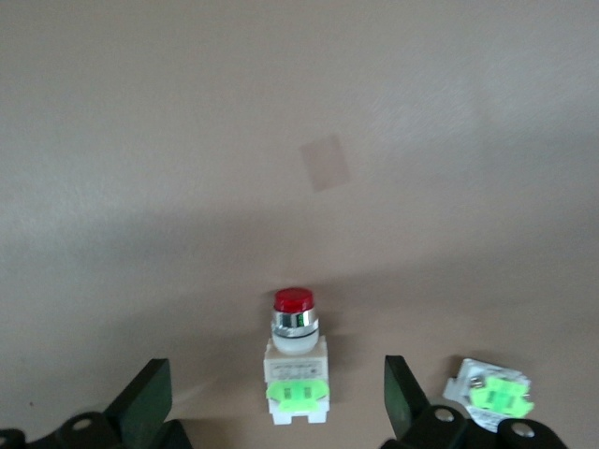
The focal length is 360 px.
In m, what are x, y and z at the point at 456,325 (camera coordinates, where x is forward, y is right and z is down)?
(0.232, 0.099, 0.062)

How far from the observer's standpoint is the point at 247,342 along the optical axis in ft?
0.771

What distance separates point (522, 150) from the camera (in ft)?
0.707

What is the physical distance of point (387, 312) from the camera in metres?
0.231

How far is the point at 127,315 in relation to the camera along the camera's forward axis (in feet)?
0.764

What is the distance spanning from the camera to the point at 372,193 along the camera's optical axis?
220mm

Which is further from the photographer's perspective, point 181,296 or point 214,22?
point 181,296

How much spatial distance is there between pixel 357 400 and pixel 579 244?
172 mm

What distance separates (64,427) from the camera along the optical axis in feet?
0.338

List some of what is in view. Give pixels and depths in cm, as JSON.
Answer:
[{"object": "red button", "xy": [298, 361], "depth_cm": 20.8}]

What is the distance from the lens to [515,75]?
0.687ft

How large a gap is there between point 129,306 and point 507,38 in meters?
0.280

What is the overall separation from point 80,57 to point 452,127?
223 millimetres

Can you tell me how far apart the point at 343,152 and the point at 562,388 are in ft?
0.696

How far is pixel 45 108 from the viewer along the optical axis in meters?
0.214

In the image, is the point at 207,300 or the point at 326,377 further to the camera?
the point at 207,300

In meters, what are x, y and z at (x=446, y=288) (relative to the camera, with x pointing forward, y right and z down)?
(0.228, 0.091, 0.038)
